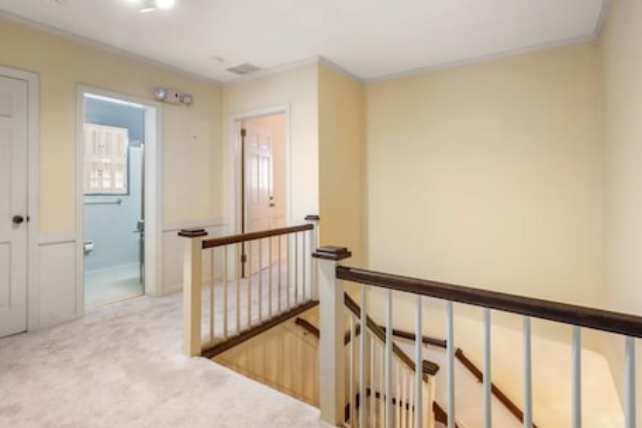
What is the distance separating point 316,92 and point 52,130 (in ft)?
7.98

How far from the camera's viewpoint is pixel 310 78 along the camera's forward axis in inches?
149

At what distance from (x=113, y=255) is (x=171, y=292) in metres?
1.99

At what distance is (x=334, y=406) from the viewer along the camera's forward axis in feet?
6.47

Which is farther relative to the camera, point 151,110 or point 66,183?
point 151,110

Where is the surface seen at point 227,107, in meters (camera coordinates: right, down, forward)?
(-1.18, -1.33, 4.43)

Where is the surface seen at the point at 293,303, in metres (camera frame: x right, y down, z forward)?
(-0.30, 0.89, 3.72)

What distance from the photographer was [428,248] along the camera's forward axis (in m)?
4.27

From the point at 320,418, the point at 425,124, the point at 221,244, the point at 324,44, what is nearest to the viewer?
the point at 320,418

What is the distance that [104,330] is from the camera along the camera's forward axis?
2.93 meters

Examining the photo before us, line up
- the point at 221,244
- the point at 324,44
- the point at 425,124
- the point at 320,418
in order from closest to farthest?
the point at 320,418, the point at 221,244, the point at 324,44, the point at 425,124

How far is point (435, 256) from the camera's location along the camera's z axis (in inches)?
167

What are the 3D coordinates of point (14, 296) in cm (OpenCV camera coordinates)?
(-243, 65, 272)

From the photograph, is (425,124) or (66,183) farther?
(425,124)

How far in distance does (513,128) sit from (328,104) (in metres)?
1.83

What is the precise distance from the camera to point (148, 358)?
2.50 metres

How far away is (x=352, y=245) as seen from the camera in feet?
14.5

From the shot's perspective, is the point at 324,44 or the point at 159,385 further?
the point at 324,44

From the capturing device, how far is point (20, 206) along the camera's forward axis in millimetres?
2721

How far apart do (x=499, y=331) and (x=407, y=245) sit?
1.23m

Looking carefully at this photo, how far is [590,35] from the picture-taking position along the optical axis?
3.40 meters

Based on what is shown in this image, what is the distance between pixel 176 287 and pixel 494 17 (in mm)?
3964

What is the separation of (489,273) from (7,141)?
449 centimetres
